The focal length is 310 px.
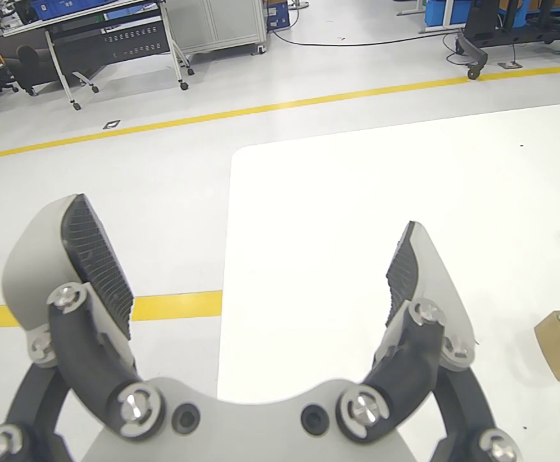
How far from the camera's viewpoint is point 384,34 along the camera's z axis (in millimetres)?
2817

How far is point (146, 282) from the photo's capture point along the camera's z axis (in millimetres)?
1268

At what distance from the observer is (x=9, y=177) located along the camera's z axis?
201.8 centimetres

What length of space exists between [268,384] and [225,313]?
0.262ft

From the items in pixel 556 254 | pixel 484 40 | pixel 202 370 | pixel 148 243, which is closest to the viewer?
pixel 556 254

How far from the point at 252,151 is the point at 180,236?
3.405 feet

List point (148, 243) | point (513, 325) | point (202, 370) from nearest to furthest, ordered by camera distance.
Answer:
point (513, 325), point (202, 370), point (148, 243)

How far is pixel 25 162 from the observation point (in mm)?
2113

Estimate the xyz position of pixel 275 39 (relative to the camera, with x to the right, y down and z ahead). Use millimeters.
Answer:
(-44, -2057, 3126)

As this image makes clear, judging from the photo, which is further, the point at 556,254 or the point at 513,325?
the point at 556,254

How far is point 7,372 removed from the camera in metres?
1.099

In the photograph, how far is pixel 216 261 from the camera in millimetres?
1301

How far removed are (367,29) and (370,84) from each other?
1.288m

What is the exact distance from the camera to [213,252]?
1.337 meters

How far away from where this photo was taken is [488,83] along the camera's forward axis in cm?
196.6

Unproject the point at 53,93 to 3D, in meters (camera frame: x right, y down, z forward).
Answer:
(-2.523, -1.521, 3.042)

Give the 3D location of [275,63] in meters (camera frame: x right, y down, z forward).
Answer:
(-0.032, -1.522, 2.665)

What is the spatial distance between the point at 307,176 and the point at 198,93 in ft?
7.934

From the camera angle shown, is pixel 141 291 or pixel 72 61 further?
pixel 72 61

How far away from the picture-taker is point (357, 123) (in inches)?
73.17

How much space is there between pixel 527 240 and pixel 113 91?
3.405 meters

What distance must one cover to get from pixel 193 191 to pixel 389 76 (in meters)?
1.685

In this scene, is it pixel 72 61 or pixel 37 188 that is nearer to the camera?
pixel 37 188
